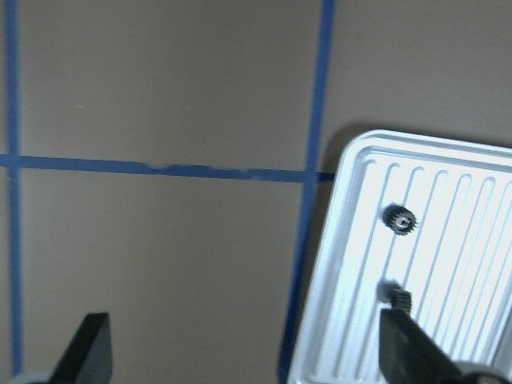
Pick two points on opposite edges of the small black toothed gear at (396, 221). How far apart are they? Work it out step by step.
Physical span ≈ 2.2 cm
Edge pixels: (390, 229), (408, 209)
Span in the image = √((408 − 390)² + (229 − 209)²) = 27 px
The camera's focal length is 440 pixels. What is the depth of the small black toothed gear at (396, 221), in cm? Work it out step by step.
Distance from the camera = focal length × physical span / span in the image = 440 × 2.2 / 27 = 35.9 cm
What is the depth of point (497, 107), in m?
0.349
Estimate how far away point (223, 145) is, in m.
0.354
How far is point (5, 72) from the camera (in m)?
0.339
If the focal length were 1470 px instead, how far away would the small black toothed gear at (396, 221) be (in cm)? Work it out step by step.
Distance from the camera = focal length × physical span / span in the image = 1470 × 2.2 / 27 = 119.8 cm
